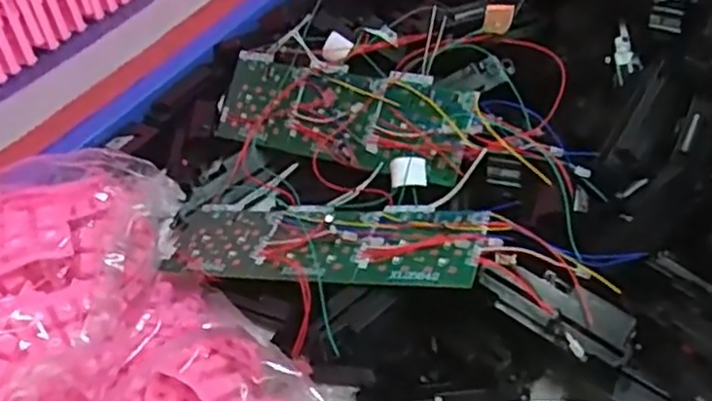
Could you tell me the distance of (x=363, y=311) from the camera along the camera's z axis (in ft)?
1.38

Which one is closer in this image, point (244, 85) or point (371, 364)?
point (371, 364)

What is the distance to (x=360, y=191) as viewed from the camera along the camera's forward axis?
503mm

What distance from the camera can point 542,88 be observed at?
0.52m

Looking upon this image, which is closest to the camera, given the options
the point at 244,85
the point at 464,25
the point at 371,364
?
the point at 371,364

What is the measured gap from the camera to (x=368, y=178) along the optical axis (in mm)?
509

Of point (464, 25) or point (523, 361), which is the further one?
point (464, 25)

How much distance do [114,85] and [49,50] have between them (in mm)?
111

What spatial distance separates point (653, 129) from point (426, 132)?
0.487ft

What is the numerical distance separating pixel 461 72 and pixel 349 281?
18.3cm

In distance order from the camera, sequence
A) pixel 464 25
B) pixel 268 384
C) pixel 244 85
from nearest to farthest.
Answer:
pixel 268 384 < pixel 464 25 < pixel 244 85

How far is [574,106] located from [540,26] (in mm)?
85

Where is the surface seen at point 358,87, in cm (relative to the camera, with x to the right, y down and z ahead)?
(0.2, -8.5, 53.8)

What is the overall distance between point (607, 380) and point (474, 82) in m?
0.23

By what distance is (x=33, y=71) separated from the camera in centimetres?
69.3

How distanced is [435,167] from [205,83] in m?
0.27

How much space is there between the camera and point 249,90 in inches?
23.15

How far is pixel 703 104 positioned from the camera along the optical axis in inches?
18.49

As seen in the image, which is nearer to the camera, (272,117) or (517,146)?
(517,146)

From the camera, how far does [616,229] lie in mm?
453

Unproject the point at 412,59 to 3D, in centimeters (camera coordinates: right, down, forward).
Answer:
(4.2, -10.3, 52.5)

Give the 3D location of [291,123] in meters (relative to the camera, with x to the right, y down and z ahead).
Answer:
(-0.051, -0.061, 0.562)

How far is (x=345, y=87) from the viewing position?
0.54m
